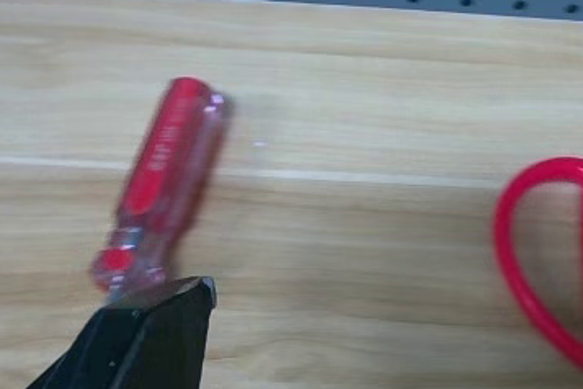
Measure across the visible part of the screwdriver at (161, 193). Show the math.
Real span ≈ 2.4 cm
Edges: (128, 180), (193, 207)
Span in the image = √((193 − 128)² + (207 − 180)²) = 70 px
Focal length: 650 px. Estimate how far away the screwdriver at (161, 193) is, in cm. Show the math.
Depth = focal length × real span / span in the image = 650 × 2.4 / 70 = 22.3 cm
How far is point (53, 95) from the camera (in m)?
0.261
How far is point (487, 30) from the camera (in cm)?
29.1
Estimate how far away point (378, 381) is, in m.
0.204
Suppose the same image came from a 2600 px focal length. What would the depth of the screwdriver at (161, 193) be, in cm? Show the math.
Depth = focal length × real span / span in the image = 2600 × 2.4 / 70 = 89.1 cm
